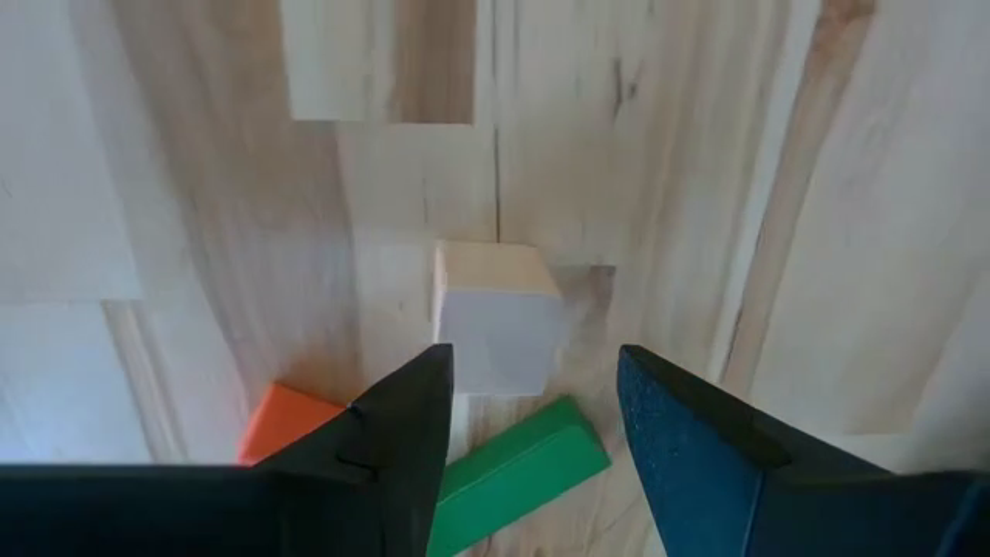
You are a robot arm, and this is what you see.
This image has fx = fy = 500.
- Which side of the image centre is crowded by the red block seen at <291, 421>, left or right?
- left
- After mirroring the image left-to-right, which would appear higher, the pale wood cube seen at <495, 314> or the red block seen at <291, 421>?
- the pale wood cube
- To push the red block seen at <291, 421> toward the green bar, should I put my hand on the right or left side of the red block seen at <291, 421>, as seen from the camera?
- left
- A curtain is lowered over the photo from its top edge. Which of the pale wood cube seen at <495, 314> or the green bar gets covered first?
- the pale wood cube
